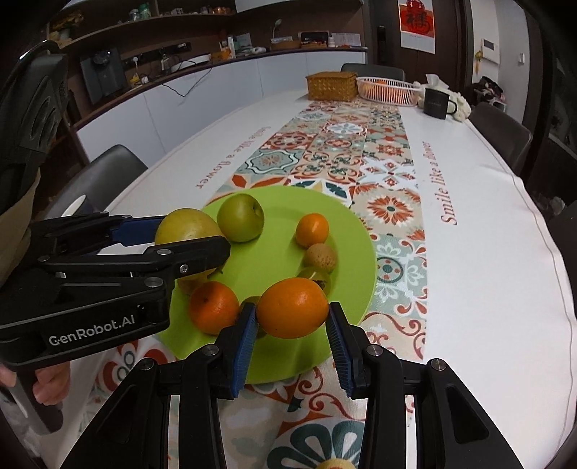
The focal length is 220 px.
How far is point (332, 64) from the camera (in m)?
1.247
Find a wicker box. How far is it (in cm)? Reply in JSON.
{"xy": [325, 85], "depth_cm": 60.0}
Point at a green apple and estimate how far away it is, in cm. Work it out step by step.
Location: (241, 215)
Edges: (231, 195), (249, 240)
Apparent size = sqrt((249 - 231)**2 + (240 - 195)**2) = 48 px
Real size ~ 4.8 cm
Distance from the camera = focal length * real size / apparent size = 220 * 4.8 / 48 = 22.0 cm
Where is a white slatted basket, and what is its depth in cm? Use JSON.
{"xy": [381, 90], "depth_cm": 57.0}
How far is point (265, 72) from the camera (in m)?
1.432
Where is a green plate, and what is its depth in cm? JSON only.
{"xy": [257, 264], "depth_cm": 21.1}
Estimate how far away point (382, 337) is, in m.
0.156
